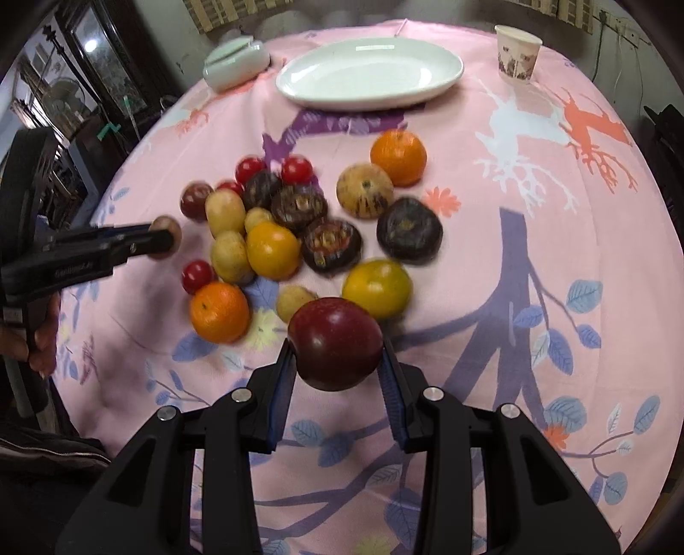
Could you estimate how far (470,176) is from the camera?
0.19 m

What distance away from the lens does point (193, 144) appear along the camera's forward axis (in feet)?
1.03

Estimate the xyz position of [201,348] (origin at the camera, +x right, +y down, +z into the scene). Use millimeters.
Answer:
(-109, 55, 184)

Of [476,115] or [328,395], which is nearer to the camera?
[328,395]

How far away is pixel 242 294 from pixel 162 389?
0.398ft

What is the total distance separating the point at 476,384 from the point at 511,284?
0.07 m

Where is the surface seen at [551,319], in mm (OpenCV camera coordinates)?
(149, 29, 139)

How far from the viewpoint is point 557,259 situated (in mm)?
150

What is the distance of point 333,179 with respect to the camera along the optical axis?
0.729 ft

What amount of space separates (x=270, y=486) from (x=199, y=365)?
106 millimetres

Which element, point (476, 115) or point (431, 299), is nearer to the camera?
point (431, 299)

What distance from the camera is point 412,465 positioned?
125 millimetres

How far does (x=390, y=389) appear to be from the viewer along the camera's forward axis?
91mm

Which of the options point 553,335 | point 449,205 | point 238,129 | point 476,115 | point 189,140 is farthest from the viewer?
point 189,140

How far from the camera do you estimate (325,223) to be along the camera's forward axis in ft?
0.59

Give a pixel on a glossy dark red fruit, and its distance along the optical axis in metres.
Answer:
(336, 344), 0.102 metres

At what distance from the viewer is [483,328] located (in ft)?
0.49

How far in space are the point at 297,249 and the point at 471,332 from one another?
0.427 ft
